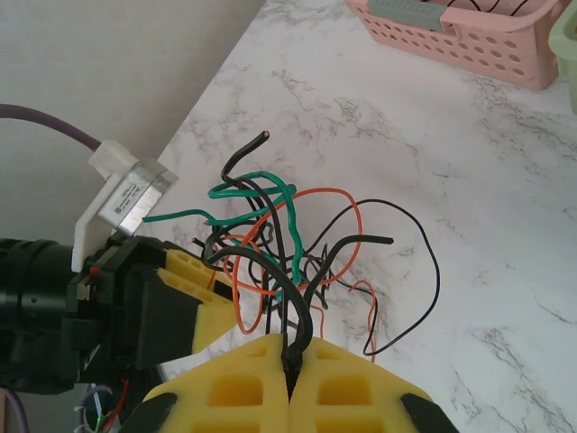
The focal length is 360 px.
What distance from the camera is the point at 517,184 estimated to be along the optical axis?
0.259 m

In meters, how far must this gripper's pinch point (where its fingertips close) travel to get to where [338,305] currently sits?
0.225

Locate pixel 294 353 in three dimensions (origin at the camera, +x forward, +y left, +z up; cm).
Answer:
(7.8, -0.1, -3.0)

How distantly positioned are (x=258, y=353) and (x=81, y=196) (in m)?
0.664

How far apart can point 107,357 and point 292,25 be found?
0.486m

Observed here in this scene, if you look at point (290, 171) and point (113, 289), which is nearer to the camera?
point (113, 289)

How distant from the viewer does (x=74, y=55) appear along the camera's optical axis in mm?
525

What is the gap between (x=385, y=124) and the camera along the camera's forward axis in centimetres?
35.0

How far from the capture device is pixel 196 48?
620 mm

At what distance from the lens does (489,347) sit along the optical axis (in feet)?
0.766

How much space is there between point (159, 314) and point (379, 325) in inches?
6.63

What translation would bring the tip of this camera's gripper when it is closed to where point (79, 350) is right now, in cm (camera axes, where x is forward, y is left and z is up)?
(9.9, 11.4, -3.6)

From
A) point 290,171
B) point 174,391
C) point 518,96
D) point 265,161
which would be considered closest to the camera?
point 174,391

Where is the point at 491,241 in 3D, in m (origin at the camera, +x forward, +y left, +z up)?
(0.256, -0.147, -0.016)

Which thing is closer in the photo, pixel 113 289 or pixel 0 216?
pixel 113 289

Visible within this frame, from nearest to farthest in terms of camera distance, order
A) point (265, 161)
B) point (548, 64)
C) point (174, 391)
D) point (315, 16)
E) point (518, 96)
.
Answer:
point (174, 391), point (548, 64), point (518, 96), point (265, 161), point (315, 16)

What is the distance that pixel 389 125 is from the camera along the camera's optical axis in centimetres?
34.6

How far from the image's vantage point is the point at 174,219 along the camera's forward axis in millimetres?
513

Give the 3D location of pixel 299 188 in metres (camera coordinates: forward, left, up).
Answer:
(0.389, -0.012, 0.034)

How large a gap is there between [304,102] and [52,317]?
0.342 m

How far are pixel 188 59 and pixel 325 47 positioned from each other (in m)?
0.288

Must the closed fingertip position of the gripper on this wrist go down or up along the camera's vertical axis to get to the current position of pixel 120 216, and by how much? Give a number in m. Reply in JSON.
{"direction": "up", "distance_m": 0.037}

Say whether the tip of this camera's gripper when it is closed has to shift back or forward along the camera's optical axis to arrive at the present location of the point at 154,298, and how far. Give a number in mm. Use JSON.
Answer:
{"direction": "forward", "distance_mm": 111}

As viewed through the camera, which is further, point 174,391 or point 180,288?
point 180,288

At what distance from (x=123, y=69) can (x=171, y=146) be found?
0.467 feet

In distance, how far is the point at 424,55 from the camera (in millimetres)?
345

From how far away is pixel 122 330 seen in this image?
20.9cm
